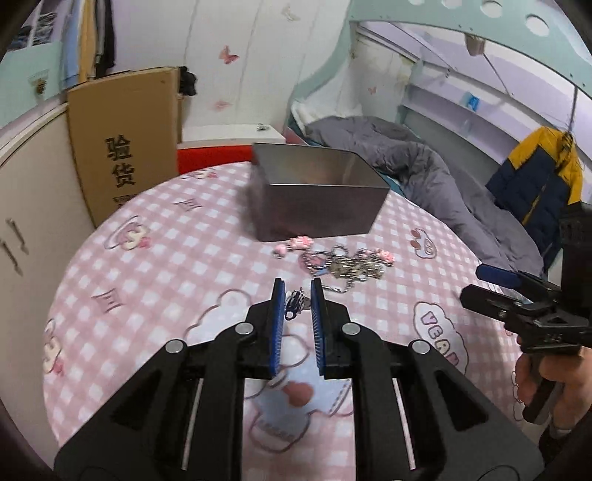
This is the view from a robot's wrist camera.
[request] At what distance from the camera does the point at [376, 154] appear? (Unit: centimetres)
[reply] 116.1 cm
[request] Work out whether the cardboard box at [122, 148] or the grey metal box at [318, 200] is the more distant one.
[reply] the cardboard box
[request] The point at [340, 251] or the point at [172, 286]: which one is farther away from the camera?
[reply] the point at [340, 251]
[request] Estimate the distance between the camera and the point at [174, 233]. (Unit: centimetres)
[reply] 21.0 cm
